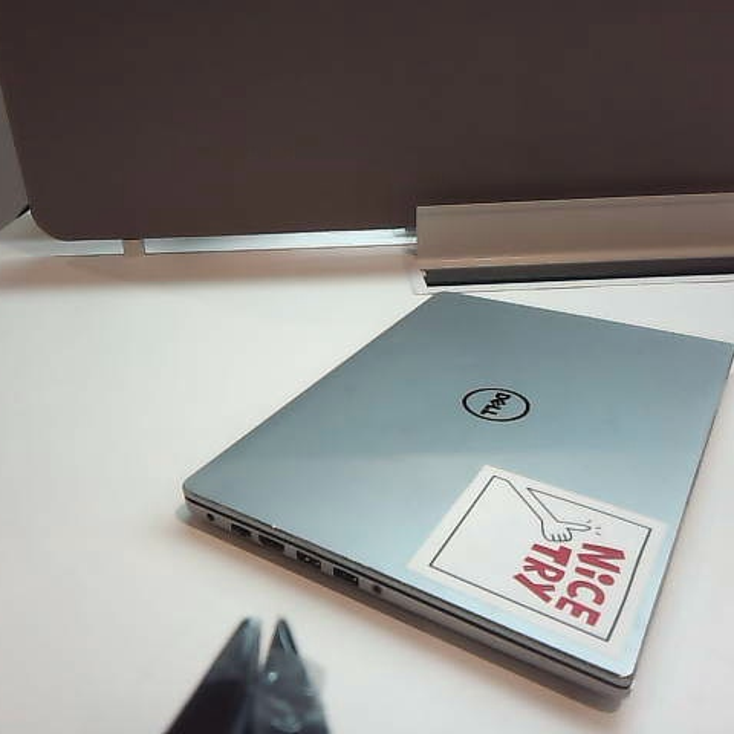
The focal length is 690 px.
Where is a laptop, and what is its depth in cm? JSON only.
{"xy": [488, 473], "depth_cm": 36.8}
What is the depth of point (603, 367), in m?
0.471
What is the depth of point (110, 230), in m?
0.801
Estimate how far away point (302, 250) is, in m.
0.812
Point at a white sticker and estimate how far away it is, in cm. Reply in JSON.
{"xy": [549, 554], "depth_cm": 31.2}
